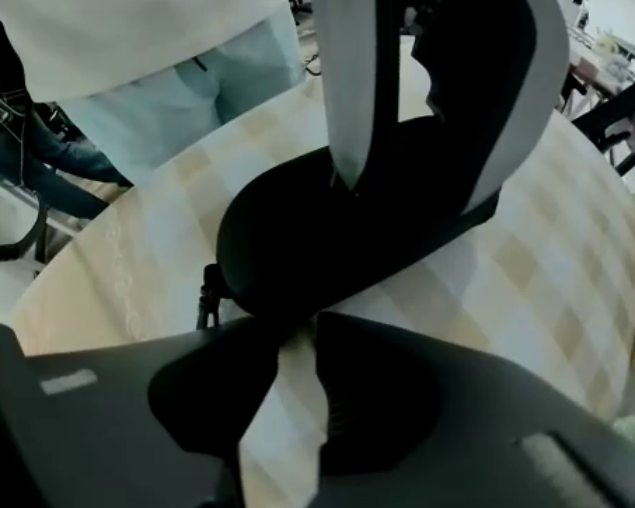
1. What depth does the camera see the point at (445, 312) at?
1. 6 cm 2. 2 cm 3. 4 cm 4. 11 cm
4
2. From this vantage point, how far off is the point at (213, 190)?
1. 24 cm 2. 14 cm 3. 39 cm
2
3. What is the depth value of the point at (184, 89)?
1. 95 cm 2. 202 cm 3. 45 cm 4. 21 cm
4
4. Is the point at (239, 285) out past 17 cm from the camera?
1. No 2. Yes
1
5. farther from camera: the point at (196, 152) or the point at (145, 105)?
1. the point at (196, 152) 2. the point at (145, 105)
2
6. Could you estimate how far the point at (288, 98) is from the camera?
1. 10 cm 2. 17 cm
2
